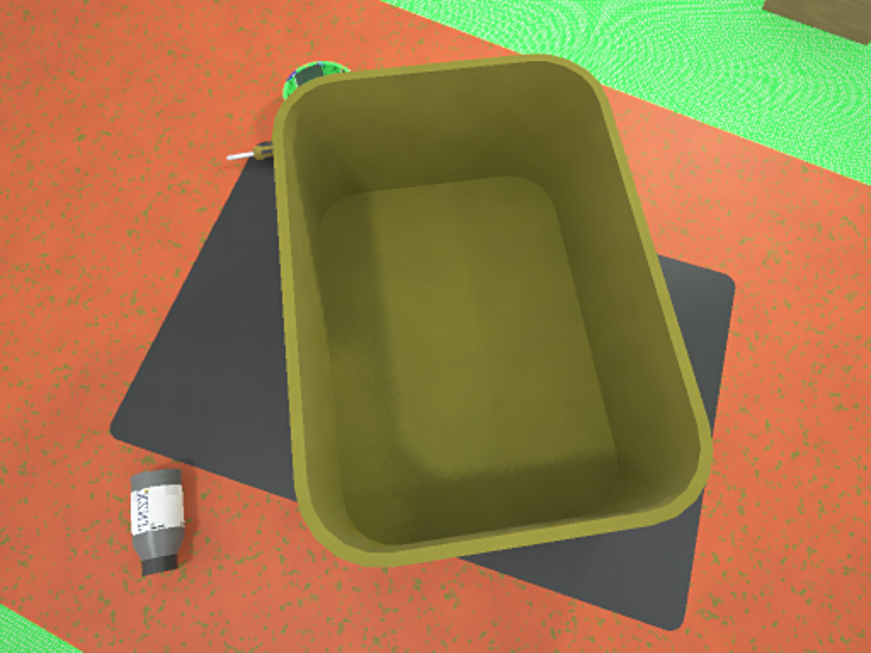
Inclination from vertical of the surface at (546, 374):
90 degrees
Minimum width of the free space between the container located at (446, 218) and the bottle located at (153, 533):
5in
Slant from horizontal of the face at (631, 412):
90 degrees
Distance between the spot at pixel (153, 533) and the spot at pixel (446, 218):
17in
